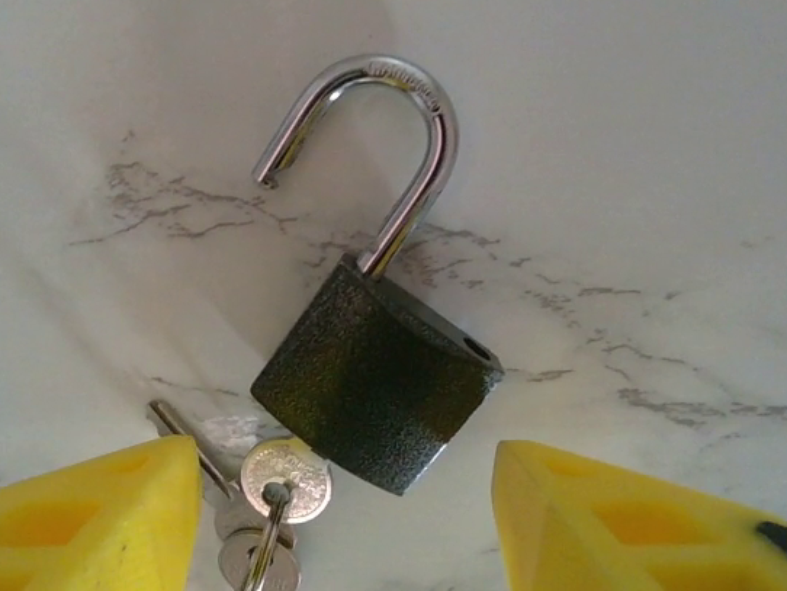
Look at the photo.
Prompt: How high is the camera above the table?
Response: about 94 mm

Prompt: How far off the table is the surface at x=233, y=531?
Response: about 0 mm

